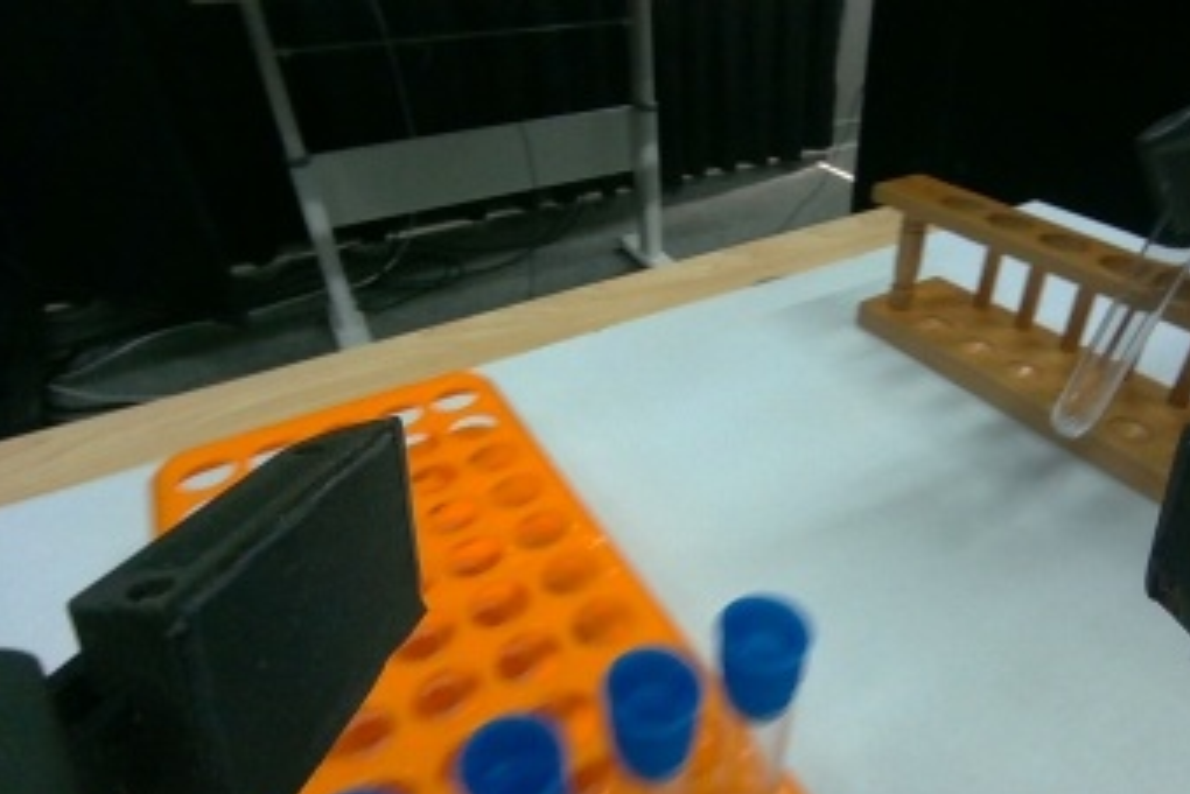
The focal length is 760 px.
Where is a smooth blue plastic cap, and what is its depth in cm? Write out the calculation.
Pixel: (512, 760)
Edge pixels: (463, 778), (565, 778)
Size in pixels = 565 - 463 = 102 px
Real size ~ 1.5 cm
Depth = focal length * real size / size in pixels = 760 * 1.5 / 102 = 11.2 cm
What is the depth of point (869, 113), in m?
1.521
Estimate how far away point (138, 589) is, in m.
0.056
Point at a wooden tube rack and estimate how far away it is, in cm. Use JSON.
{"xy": [981, 341], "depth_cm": 41.4}
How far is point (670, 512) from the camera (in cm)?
32.4
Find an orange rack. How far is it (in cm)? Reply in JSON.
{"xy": [544, 606], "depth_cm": 22.1}
